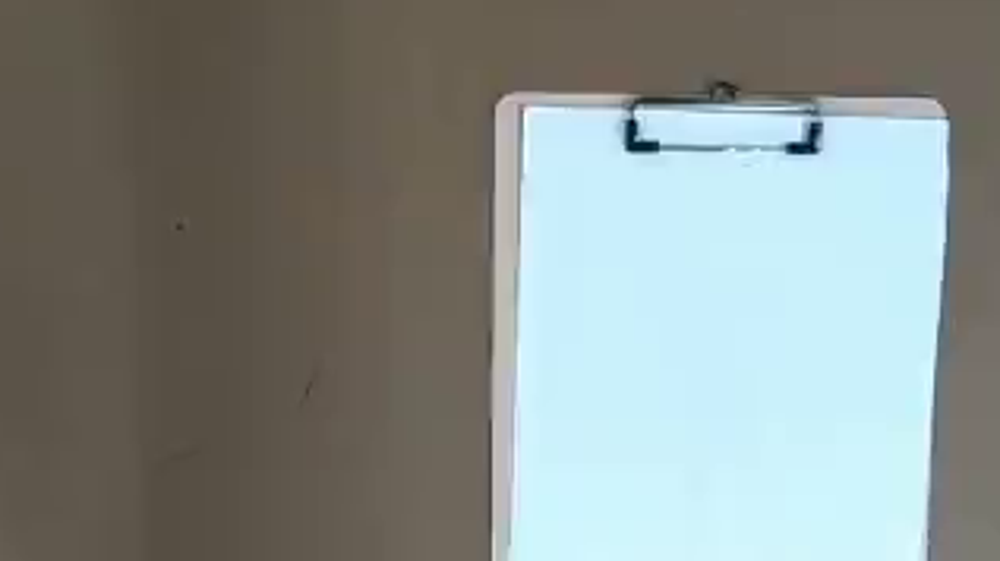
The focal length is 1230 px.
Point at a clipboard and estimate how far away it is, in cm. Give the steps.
Location: (723, 253)
Endpoints: (492, 397), (930, 400)
Size in pixels = √((930 - 492)² + (400 - 397)²) = 438 px
Actual size ≈ 22.1 cm
Distance = focal length × actual size / size in pixels = 1230 × 22.1 / 438 = 62.1 cm
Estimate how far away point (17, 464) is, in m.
0.61
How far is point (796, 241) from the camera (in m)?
0.60
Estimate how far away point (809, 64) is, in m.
0.60
